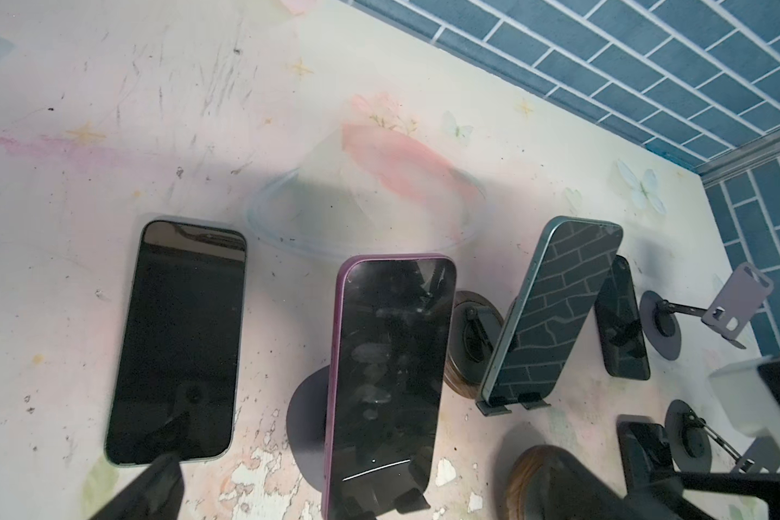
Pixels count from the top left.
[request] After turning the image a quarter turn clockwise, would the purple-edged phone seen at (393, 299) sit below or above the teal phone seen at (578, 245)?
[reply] above
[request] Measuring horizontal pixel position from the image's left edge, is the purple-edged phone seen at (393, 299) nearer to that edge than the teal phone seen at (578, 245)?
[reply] yes
